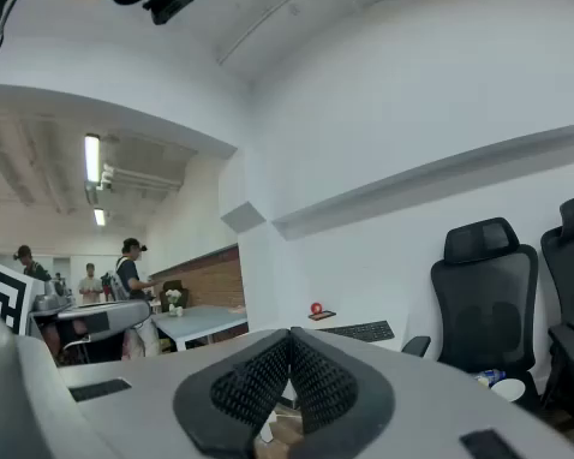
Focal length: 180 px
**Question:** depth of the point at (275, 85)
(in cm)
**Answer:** ~161.1 cm.

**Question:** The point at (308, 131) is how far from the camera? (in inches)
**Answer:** ~50.8 in.

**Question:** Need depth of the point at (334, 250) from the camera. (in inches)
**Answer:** ~49.4 in.

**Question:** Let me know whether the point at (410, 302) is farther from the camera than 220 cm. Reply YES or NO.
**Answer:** NO.

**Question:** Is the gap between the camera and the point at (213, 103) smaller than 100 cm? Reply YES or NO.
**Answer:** NO.

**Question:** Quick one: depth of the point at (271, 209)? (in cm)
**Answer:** ~146.1 cm.

